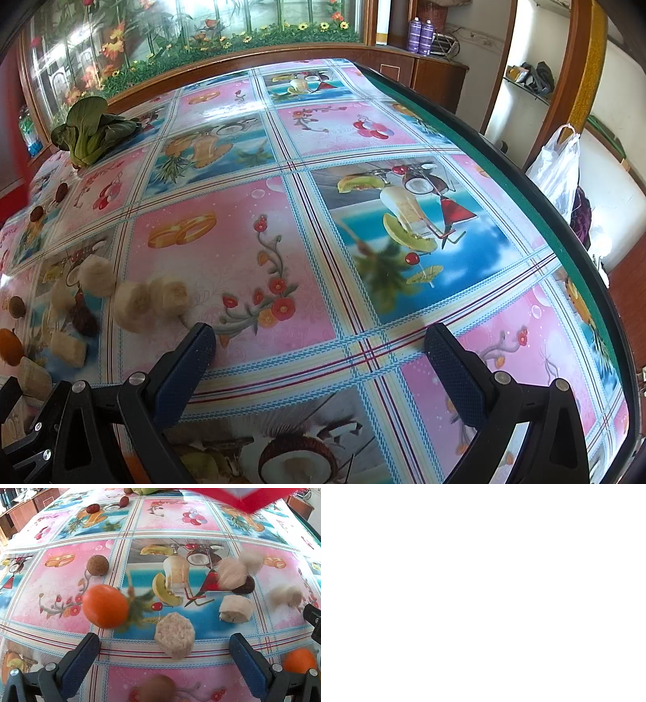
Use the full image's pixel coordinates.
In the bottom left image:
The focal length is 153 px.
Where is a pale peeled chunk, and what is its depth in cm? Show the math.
Position in the image: (174, 638)
Endpoints: (156, 624), (193, 646)
Apparent span = √((193 - 156)² + (646 - 624)²) = 43 px
True span ≈ 2.6 cm
Depth = focal length × true span / apparent span = 153 × 2.6 / 43 = 9.3 cm
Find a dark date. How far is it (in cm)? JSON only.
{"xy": [246, 586], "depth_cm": 12.8}
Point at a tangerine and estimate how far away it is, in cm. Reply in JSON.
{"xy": [105, 609], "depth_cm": 9.9}
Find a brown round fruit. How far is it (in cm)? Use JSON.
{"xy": [98, 565], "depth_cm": 13.8}
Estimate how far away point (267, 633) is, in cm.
11.2
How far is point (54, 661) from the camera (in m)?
0.095
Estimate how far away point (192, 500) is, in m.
0.266
